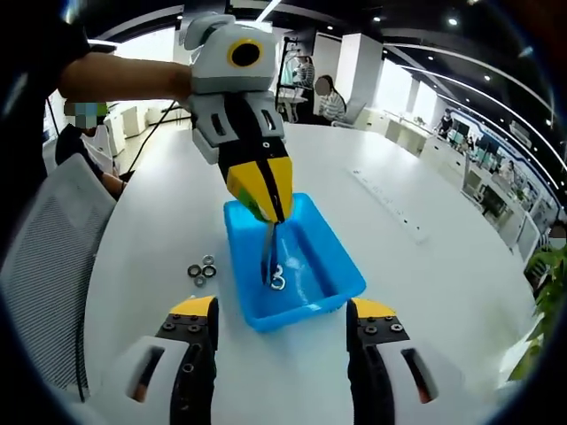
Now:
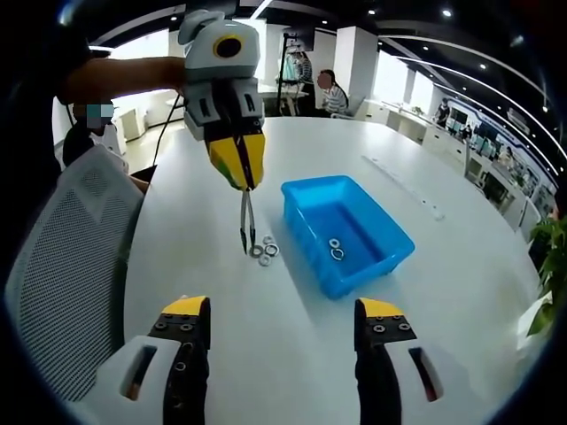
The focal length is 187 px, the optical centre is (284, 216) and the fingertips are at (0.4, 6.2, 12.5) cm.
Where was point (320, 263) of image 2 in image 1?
[244, 294]
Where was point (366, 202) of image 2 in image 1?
[320, 225]
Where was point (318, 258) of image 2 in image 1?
[243, 289]
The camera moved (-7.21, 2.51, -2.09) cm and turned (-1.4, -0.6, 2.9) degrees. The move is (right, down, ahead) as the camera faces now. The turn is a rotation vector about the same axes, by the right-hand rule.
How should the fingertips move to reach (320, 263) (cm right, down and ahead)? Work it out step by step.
In image 1: (244, 294)
Lens distortion: small
Without the rotation = (244, 294) rotated by (1.4, 0.6, -2.9) degrees = (250, 290)
Parallax in x = 250 − 320 = -70 px
Pixels from centre = 250 − 284 = -34 px
Depth = (focal length × move right − pixels from centre × move ahead) / parallax = (187 × (-7.21) − (-34) × (-2.09)) / (-70) = (-1348.27 − 71.06) / (-70) = -1419.33 / (-70) = 20.3 cm
Right of the camera ≈ 4.0 cm
Down from the camera ≈ 5.3 cm
Offset = (right, down, depth) − fingertips = (4.0, 5.3, 20.3) − (0.4, 6.2, 12.5) = (3.6, -0.9, 7.8) cm
Between the fingers? no
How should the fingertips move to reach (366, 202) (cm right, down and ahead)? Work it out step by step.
In image 1: (320, 225)
Lens distortion: too large to triangulate
Depth ≈ 26.2 cm
Right of the camera ≈ 12.2 cm
Down from the camera ≈ -2.1 cm
Offset = (right, down, depth) − fingertips = (12.2, -2.1, 26.2) − (0.4, 6.2, 12.5) = (11.8, -8.3, 13.7) cm
Between the fingers? no
